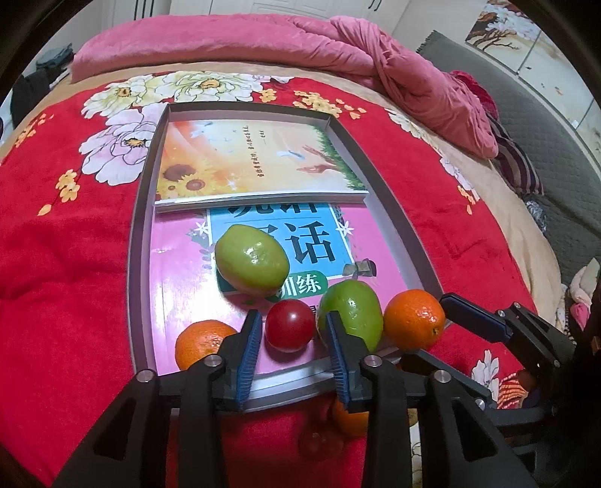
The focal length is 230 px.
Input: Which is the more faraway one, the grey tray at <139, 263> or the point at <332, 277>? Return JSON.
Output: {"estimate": "point at <332, 277>"}
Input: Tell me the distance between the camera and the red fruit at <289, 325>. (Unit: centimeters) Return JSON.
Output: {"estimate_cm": 12.5}
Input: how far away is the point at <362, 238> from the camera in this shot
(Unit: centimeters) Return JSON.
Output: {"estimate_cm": 21.2}
